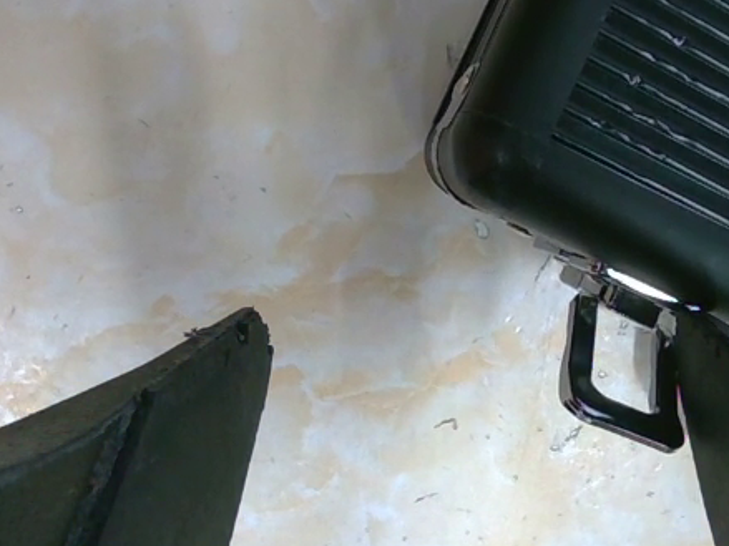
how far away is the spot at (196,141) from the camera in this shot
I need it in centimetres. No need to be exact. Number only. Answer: 19
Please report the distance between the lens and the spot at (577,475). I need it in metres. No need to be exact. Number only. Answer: 0.21
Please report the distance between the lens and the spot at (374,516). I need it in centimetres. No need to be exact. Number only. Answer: 21
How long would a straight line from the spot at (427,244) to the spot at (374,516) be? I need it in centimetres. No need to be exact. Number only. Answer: 8
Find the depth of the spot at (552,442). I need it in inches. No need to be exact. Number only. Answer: 8
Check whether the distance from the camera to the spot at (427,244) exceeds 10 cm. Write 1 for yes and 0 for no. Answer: 1
